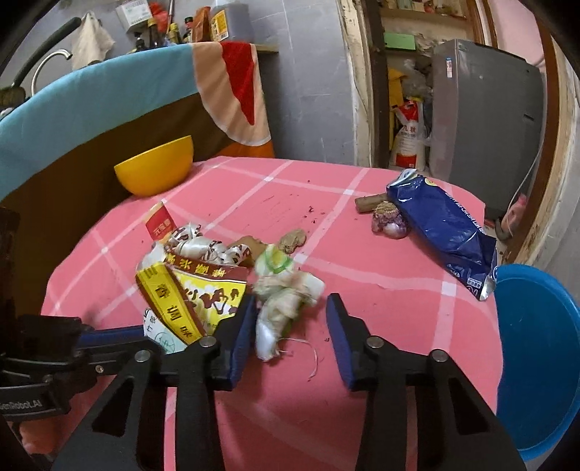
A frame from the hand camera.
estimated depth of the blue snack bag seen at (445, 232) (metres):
0.115
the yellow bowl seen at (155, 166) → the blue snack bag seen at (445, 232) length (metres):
0.325
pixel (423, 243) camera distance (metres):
0.137
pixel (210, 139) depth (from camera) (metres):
0.425
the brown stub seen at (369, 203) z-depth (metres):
0.186
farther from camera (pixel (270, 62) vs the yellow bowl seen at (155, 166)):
pixel (270, 62)
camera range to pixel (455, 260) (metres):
0.104
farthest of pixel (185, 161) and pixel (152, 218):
pixel (185, 161)
